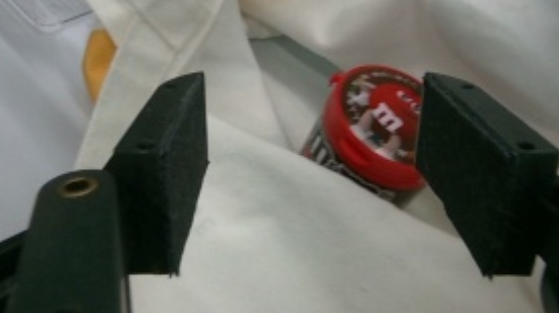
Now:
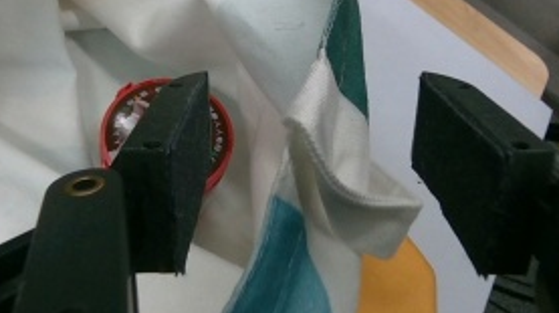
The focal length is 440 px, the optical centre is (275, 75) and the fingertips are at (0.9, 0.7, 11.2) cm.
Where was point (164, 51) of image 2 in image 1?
[350, 48]
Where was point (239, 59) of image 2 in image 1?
[446, 46]
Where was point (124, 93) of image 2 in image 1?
[343, 77]
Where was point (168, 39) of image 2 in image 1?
[358, 35]
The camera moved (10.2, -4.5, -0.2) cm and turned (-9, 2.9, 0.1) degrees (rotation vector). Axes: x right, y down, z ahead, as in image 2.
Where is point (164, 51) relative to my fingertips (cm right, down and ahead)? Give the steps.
Same point in image 1: (350, 48)
Lens distortion: small
With the camera's turn undone = (350, 48) rotated by (9, -2.9, -0.1) degrees = (329, -22)
Disparity in x = 329 − 164 = 165 px
Pixels from centre = 329 − 275 = 54 px
Depth = (focal length × move right − pixels from centre × move ahead) / disparity = (440 × 10.2 − 54 × (-0.2)) / 165 = (4488 − (-10.8)) / 165 = 4498.8 / 165 = 27.3 cm
Right of the camera = (x − centre x) × depth / focal length = (164 − 275) × 27.3 / 440 = -6.9 cm
Down from the camera = (y − centre y) × depth / focal length = (51 − 75) × 27.3 / 440 = -1.5 cm
From the fingertips = (right, down, depth) − fingertips = (-6.9, -1.5, 27.3) − (0.9, 0.7, 11.2) = (-7.8, -2.2, 16.1) cm
Is that point where the fingertips would close? no
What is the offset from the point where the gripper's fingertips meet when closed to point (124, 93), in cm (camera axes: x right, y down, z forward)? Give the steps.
Same point in image 1: (343, 77)
Lens distortion: small
With the camera's turn undone = (343, 77) rotated by (9, -2.9, -0.1) degrees = (321, 7)
Disparity in x = 321 − 124 = 197 px
Pixels from centre = 321 − 275 = 46 px
Depth = (focal length × move right − pixels from centre × move ahead) / disparity = (440 × 10.2 − 46 × (-0.2)) / 197 = (4488 − (-9.2)) / 197 = 4497.2 / 197 = 22.8 cm
Right of the camera = (x − centre x) × depth / focal length = (124 − 275) × 22.8 / 440 = -7.8 cm
Down from the camera = (y − centre y) × depth / focal length = (93 − 75) × 22.8 / 440 = 0.9 cm
From the fingertips = (right, down, depth) − fingertips = (-7.8, 0.9, 22.8) − (0.9, 0.7, 11.2) = (-8.7, 0.2, 11.6) cm
Is that point where the fingertips would close? no
